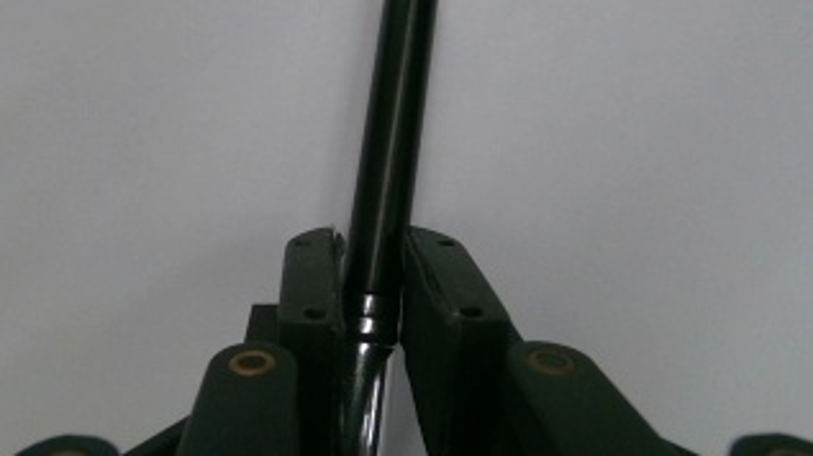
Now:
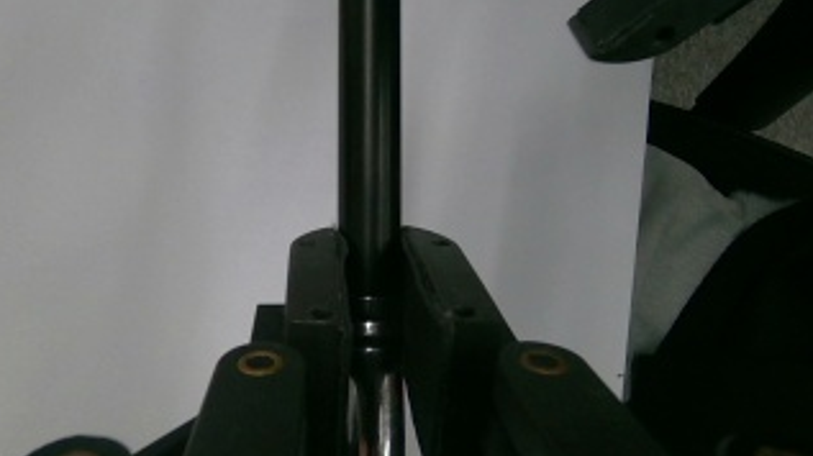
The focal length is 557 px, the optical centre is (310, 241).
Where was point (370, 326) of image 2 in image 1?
moved
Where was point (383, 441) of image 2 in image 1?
moved
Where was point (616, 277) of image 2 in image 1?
out of view
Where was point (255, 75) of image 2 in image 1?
out of view
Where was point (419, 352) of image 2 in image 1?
on the gripper
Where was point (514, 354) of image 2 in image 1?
on the gripper
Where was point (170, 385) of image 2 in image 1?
[707, 190]
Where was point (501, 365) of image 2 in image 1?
on the gripper
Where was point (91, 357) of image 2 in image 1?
[603, 107]
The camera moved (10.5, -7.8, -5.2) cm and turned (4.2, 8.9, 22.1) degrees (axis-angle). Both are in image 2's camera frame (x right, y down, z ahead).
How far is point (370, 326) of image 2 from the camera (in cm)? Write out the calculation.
In image 1: it moved, so can't triangulate
Depth by eye ≈ 9.2 cm
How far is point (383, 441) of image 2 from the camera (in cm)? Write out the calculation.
In image 1: it moved, so can't triangulate
Depth by eye ≈ 9.1 cm
